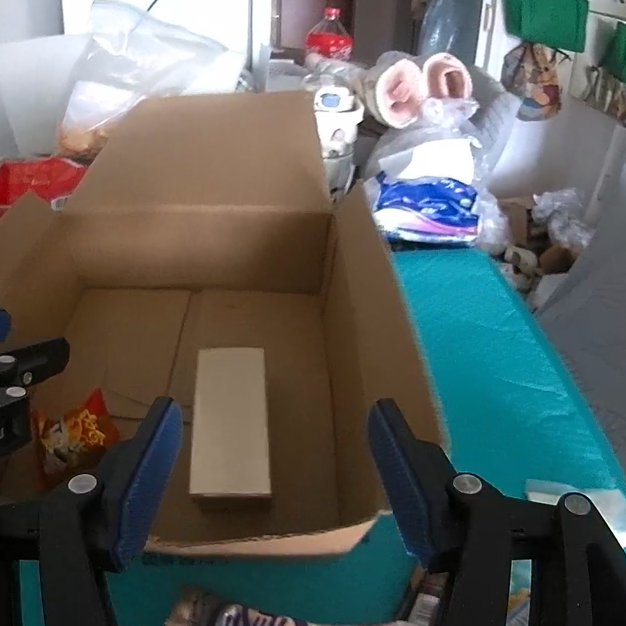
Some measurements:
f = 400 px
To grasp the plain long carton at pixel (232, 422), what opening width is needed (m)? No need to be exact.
approx. 0.04 m

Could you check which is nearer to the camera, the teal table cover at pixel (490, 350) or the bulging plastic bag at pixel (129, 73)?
the teal table cover

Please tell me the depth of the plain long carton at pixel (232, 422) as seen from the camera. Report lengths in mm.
approx. 222 mm

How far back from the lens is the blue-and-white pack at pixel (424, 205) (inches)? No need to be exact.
approx. 17 in

